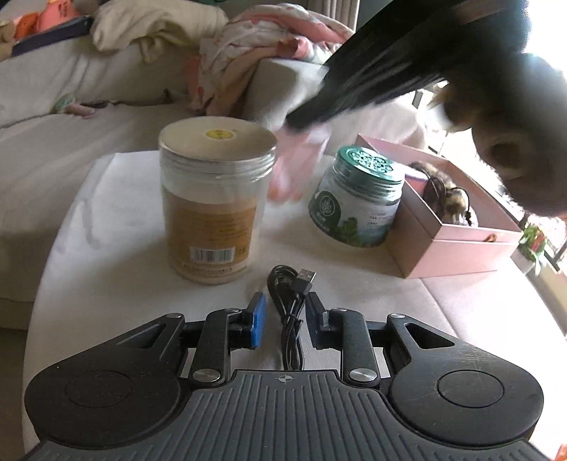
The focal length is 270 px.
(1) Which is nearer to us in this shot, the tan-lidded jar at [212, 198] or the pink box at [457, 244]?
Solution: the tan-lidded jar
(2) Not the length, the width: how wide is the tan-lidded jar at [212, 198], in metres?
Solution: 0.065 metres
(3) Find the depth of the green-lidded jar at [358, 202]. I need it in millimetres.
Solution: 214 millimetres
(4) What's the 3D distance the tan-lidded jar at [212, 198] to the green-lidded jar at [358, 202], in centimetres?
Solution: 12.4 centimetres
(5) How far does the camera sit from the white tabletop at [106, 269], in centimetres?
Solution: 17.4 centimetres
